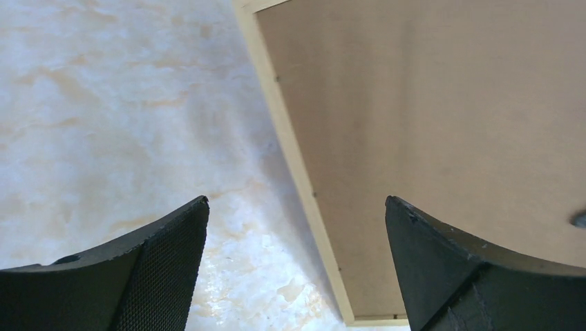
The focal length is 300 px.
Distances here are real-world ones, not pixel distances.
The distance separating the spot at pixel (405, 246) and the spot at pixel (386, 187) is roughly 19.3 cm.
From the camera, the spot at pixel (293, 312) is more distant than the spot at pixel (535, 192) by 12.9 cm.
Going straight from the spot at pixel (202, 79) to the spot at pixel (535, 192) covers 39.4 cm.
Measured from the camera, the spot at pixel (147, 229) is 10.1 cm away.
A straight line from the spot at pixel (14, 103) to the spot at pixel (147, 229) would be 33.9 cm long.
In camera coordinates, the spot at pixel (405, 246) has a depth of 12.1 cm.
